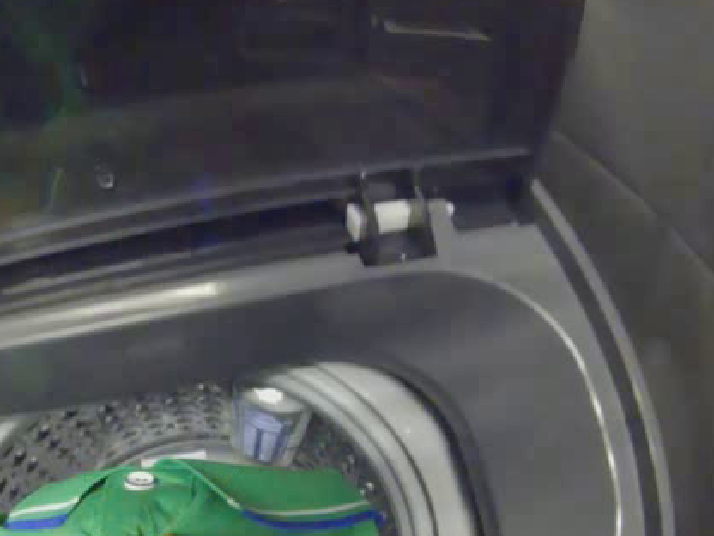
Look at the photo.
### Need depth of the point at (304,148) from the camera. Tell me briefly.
The camera is 18.9 cm from the point at (304,148).

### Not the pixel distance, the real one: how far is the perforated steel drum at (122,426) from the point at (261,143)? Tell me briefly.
14.7 cm or so.

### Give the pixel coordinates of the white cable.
I can't spot any white cable.

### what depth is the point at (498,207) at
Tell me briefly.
22.4 cm.

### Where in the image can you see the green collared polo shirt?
(225,529)

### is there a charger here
no

